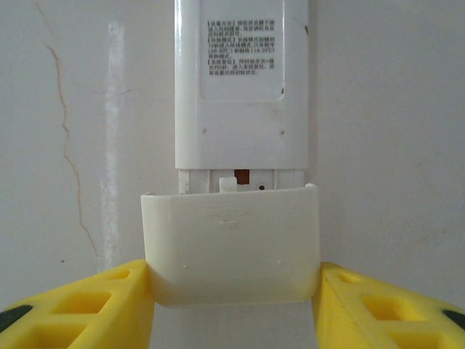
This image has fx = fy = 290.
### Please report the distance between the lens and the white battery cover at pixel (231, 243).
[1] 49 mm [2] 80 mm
2

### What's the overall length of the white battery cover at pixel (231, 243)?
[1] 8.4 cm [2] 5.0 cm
2

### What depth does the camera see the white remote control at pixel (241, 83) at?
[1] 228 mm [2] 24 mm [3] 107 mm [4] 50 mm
3

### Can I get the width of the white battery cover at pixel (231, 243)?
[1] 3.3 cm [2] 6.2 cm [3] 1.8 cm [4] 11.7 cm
1

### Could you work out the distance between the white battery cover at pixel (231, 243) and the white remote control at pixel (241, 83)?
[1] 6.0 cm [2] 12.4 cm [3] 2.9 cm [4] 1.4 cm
1

